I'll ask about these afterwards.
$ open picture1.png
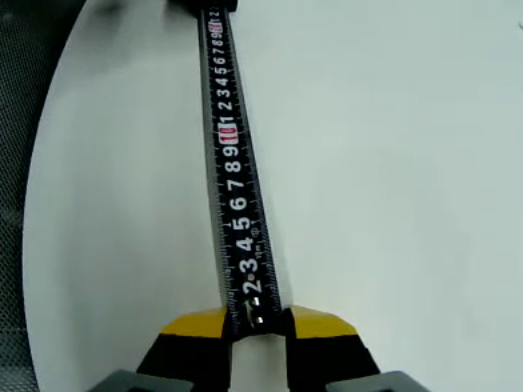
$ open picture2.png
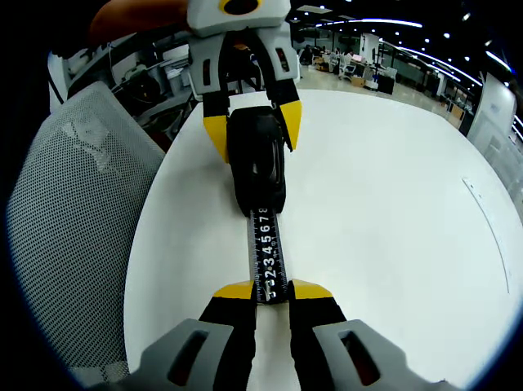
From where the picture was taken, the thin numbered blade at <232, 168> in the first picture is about 0.140 metres away.
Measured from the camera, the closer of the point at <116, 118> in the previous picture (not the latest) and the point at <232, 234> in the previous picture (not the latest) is the point at <232, 234> in the previous picture (not the latest).
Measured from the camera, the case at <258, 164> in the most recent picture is 0.133 metres away.
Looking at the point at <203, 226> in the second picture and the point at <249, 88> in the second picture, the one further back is the point at <249, 88> in the second picture.
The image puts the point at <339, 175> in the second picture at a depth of 0.201 metres.
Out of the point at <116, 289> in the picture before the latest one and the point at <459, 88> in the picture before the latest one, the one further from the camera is the point at <459, 88> in the picture before the latest one.
